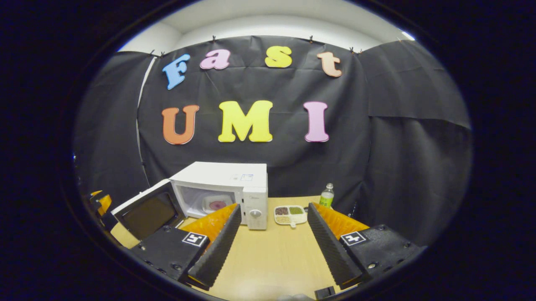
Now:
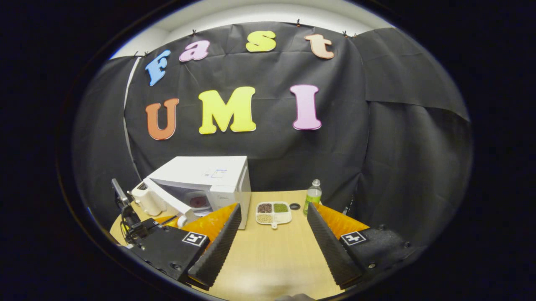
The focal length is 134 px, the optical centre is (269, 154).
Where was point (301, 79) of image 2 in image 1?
[313, 96]
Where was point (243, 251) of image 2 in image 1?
[266, 249]
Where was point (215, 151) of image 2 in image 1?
[232, 159]
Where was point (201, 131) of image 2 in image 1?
[220, 139]
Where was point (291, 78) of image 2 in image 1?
[304, 95]
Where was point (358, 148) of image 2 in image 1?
[360, 158]
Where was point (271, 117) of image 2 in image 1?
[285, 130]
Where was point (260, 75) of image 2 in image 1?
[277, 90]
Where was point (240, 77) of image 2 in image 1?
[259, 91]
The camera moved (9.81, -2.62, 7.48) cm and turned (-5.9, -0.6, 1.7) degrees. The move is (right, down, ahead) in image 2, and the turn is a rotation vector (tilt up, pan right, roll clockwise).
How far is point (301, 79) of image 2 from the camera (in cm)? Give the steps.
In image 1: (313, 96)
Lens distortion: too large to triangulate
Estimated depth ≈ 64.9 cm
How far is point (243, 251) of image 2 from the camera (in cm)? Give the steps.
In image 1: (266, 249)
Lens distortion: too large to triangulate
Estimated depth ≈ 34.7 cm
